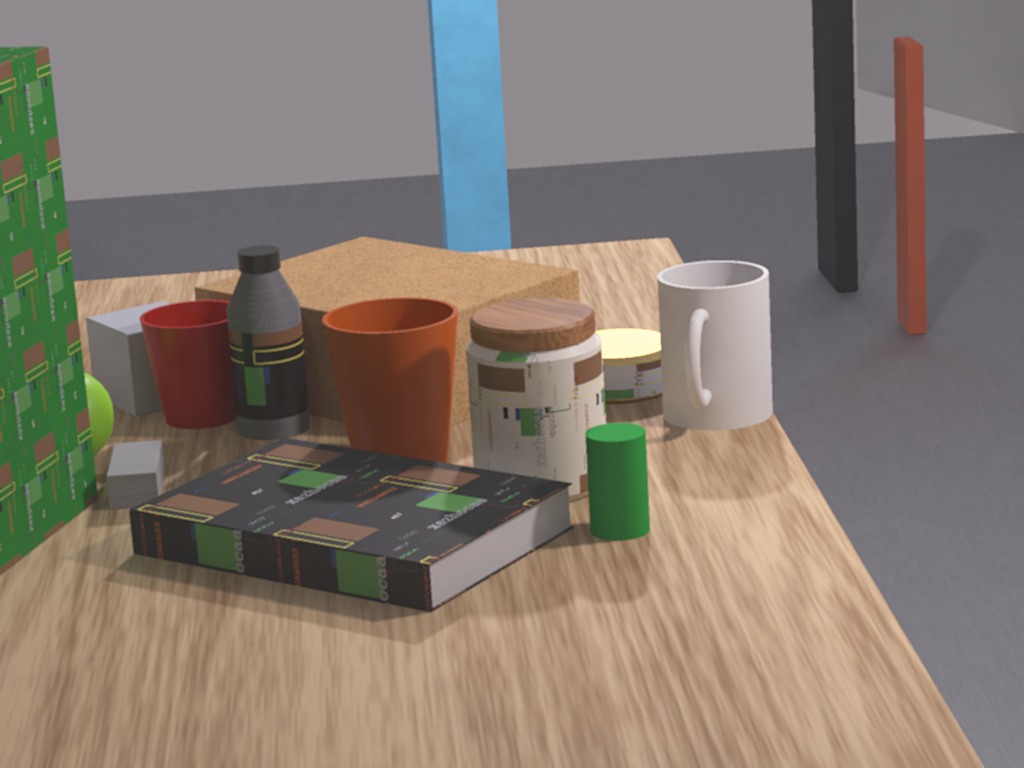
distance from the jar located at (535, 388) to pixel (523, 489)? Measure in feet. Answer: It's about 0.2 ft.
Estimate the camera's range to the block located at (135, 473). Measure in feet. Answer: Roughly 5.5 ft from the viewpoint.
How far apart, point to point, are the cup located at (395, 373) and pixel (461, 414)? Measure in feet. Answer: 0.5 ft or so.
Camera distance of the jar located at (535, 388)? Measure in feet. Answer: Approximately 5.3 ft.
So is the cup located at (395, 373) further from the camera than 8 ft, would you say? Answer yes or no. Answer: no
